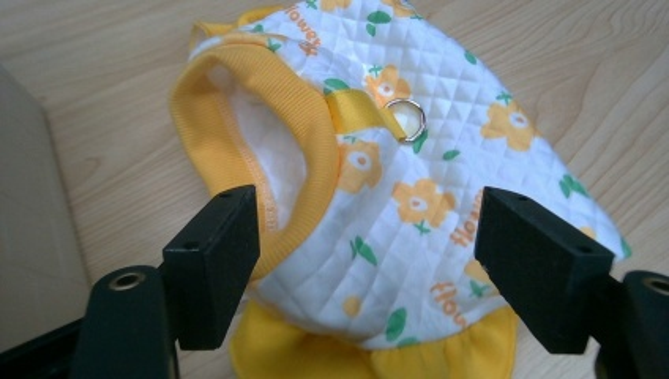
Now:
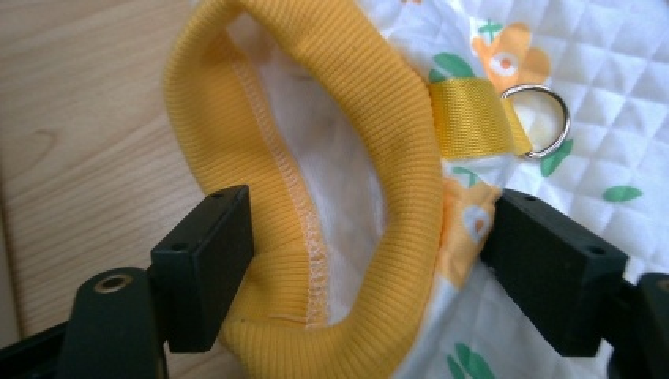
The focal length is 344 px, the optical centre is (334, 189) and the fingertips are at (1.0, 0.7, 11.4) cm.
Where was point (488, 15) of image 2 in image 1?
[373, 62]
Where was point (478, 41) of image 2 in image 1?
[369, 77]
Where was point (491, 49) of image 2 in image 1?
[377, 81]
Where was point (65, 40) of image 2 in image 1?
[101, 100]
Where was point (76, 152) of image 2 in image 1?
[113, 169]
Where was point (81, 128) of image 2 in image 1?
[115, 154]
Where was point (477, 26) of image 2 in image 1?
[367, 68]
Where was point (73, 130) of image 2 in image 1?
[110, 155]
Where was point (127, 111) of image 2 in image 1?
[145, 141]
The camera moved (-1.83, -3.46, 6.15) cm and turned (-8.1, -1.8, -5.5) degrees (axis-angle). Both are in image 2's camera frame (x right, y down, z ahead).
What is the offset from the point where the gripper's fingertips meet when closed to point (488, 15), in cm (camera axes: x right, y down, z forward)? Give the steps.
Same point in image 1: (373, 62)
Lens distortion: small
With the camera's turn undone = (373, 62) rotated by (8.1, 1.8, 5.5) degrees = (402, 8)
Disparity in x = 402 − 488 = -86 px
Pixels from centre = 402 − 334 = 68 px
Depth = (focal length × move right − pixels from centre × move ahead) ÷ disparity = (344 × (-1.83) − 68 × 6.15) ÷ (-86) = (-629.52 − 418.2) ÷ (-86) = -1047.72 ÷ (-86) = 12.2 cm
Right of the camera = (x − centre x) × depth ÷ focal length = (488 − 334) × 12.2 ÷ 344 = 5.5 cm
Down from the camera = (y − centre y) × depth ÷ focal length = (15 − 189) × 12.2 ÷ 344 = -6.2 cm
Offset = (right, down, depth) − fingertips = (5.5, -6.2, 12.2) − (1.0, 0.7, 11.4) = (4.5, -6.9, 0.8) cm
Between the fingers? no
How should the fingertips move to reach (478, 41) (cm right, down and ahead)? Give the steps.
Same point in image 1: (369, 77)
Lens distortion: small
With the camera's turn undone = (369, 77) rotated by (8.1, 1.8, 5.5) degrees = (396, 24)
Disparity in x = 396 − 478 = -82 px
Pixels from centre = 396 − 334 = 62 px
Depth = (focal length × move right − pixels from centre × move ahead) ÷ disparity = (344 × (-1.83) − 62 × 6.15) ÷ (-82) = (-629.52 − 381.3) ÷ (-82) = -1010.82 ÷ (-82) = 12.3 cm
Right of the camera = (x − centre x) × depth ÷ focal length = (478 − 334) × 12.3 ÷ 344 = 5.1 cm
Down from the camera = (y − centre y) × depth ÷ focal length = (41 − 189) × 12.3 ÷ 344 = -5.3 cm
Offset = (right, down, depth) − fingertips = (5.1, -5.3, 12.3) − (1.0, 0.7, 11.4) = (4.1, -6.0, 0.9) cm
Between the fingers? no
